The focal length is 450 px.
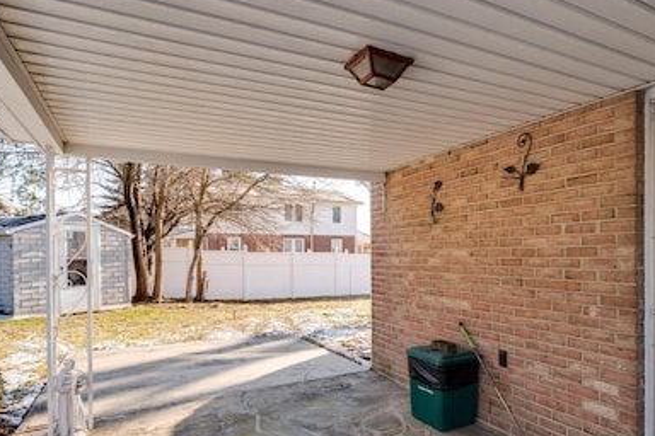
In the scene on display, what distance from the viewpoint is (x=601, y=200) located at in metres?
3.05

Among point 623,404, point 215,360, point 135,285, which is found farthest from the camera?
point 135,285

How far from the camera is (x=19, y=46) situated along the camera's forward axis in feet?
8.74

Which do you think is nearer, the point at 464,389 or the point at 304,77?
the point at 304,77

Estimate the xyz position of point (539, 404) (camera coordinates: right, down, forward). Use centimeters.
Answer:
(178, 156, 341)

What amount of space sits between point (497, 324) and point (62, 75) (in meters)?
3.76

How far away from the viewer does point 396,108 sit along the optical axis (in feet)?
11.4

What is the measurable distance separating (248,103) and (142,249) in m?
12.4

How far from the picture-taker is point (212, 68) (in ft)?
9.36

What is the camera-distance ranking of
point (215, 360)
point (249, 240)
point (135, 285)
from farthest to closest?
point (249, 240) > point (135, 285) > point (215, 360)

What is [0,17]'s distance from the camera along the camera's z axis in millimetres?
2349

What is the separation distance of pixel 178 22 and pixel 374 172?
3.81 metres

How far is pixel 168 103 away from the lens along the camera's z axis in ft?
11.4

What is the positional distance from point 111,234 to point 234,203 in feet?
11.5

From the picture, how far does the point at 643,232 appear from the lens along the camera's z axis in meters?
2.82

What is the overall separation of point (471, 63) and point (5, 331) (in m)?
10.9

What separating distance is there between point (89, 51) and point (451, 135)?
9.34 ft

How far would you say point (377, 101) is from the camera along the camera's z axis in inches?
132

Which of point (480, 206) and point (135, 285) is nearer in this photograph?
point (480, 206)

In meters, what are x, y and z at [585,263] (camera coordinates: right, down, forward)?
(1.96, 0.34, 3.13)

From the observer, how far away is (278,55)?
2.65m

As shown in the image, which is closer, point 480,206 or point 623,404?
point 623,404

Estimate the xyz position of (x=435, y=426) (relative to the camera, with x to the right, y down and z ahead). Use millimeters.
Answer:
(1028, 1966, 3945)
